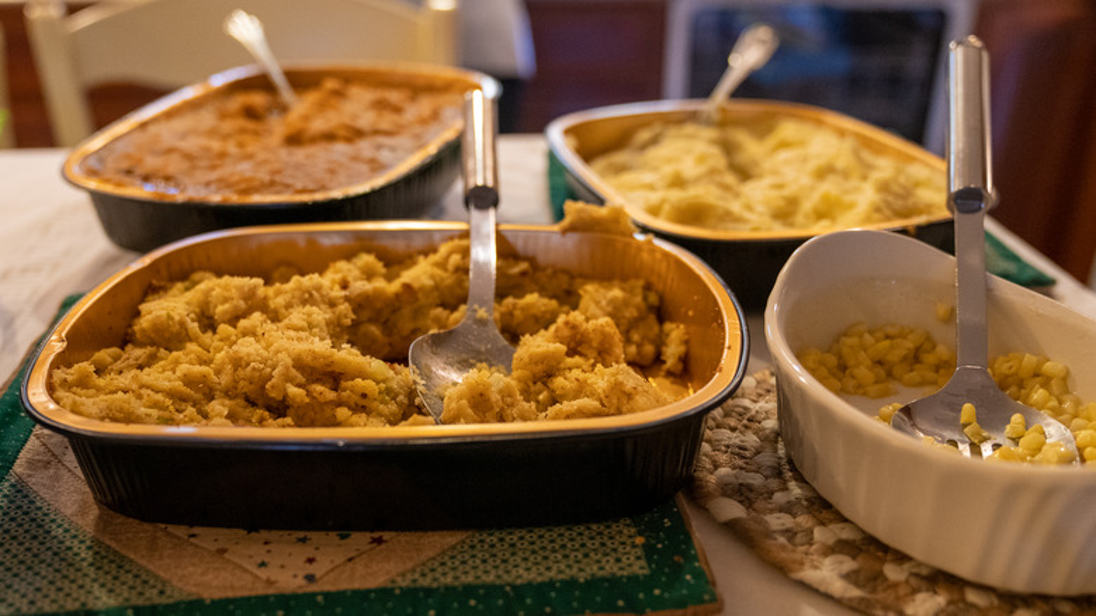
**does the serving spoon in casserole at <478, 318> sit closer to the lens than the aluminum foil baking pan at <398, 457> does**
No

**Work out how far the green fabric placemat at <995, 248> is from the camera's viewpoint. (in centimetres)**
70.9 centimetres

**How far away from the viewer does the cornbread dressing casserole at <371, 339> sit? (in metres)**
0.562 metres

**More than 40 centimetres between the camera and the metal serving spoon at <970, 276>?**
Yes

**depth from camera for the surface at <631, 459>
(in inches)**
17.1 inches

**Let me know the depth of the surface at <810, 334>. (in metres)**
0.531 metres

